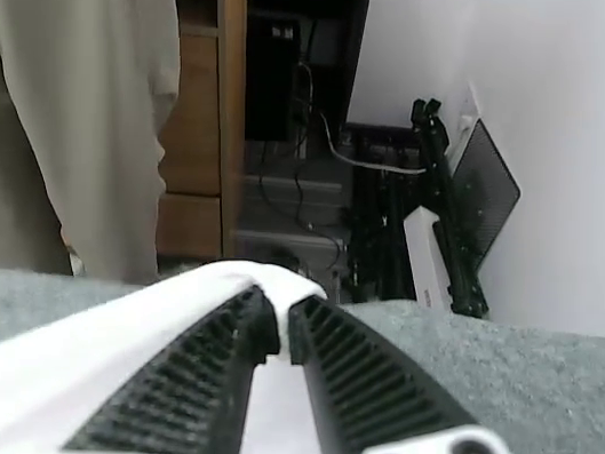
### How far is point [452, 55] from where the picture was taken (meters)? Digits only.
0.94

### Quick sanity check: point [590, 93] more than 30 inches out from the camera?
Nope

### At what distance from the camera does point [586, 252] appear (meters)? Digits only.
0.62

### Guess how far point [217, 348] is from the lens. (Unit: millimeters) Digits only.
102

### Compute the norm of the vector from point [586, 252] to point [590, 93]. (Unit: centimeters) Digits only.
19

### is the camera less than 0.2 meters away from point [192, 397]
Yep

